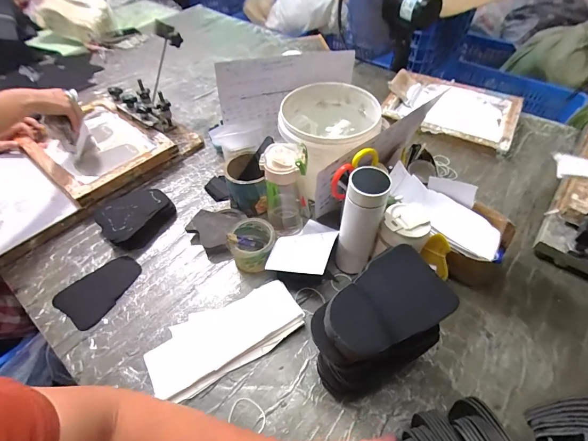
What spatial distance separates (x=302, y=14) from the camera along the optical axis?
7.651ft

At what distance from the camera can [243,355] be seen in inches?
20.91

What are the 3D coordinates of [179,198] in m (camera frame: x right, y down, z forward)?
(-0.278, -0.053, 0.778)

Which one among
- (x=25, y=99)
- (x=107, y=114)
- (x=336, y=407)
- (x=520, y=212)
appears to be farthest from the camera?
(x=107, y=114)

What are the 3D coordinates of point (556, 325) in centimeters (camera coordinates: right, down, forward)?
(46.3, 18.6, 56.8)

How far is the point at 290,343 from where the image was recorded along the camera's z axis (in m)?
0.557

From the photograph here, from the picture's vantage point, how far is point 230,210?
740 mm

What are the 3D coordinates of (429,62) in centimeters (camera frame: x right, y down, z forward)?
(56.0, -65.4, 132.8)

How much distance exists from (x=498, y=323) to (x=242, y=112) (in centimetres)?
67.2

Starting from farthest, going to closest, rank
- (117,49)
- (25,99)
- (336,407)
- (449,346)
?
(117,49)
(25,99)
(449,346)
(336,407)

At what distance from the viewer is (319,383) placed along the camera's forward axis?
0.516 metres

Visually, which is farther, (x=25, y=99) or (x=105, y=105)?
(x=105, y=105)

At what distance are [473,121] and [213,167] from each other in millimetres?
751

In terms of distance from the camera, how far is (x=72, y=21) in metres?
1.163

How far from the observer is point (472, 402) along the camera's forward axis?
1.466ft

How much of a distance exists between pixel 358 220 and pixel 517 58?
1.606 meters

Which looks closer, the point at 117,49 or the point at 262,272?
the point at 262,272

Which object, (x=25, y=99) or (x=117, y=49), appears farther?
(x=117, y=49)

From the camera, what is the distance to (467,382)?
511 millimetres

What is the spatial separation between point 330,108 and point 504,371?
0.617 metres

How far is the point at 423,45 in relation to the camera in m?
1.229

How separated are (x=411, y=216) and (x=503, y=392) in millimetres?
305

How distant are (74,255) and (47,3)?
39.92 inches
